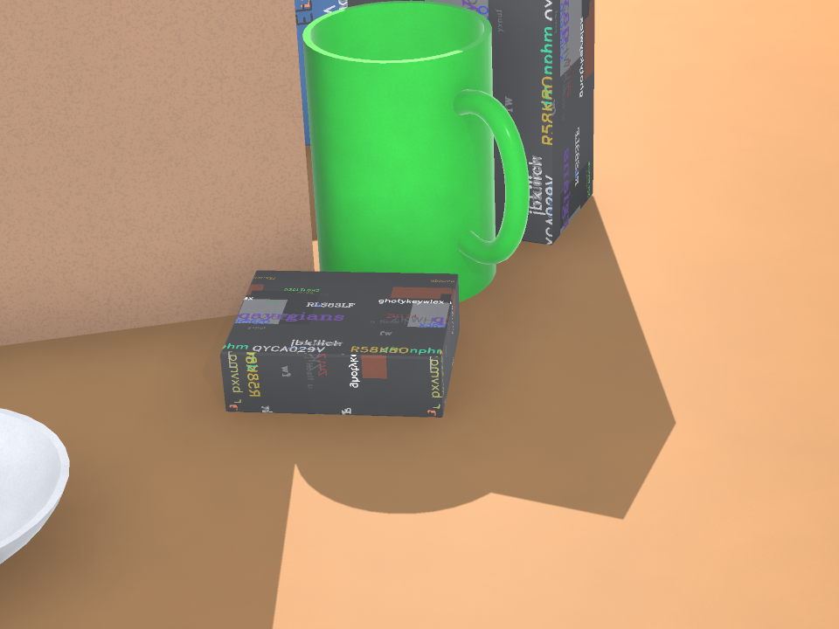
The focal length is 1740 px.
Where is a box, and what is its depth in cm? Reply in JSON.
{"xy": [343, 343], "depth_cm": 67.5}
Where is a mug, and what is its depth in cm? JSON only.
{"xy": [411, 143], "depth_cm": 71.8}
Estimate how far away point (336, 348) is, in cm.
67.2
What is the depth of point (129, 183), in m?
0.720
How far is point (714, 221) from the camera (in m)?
0.822
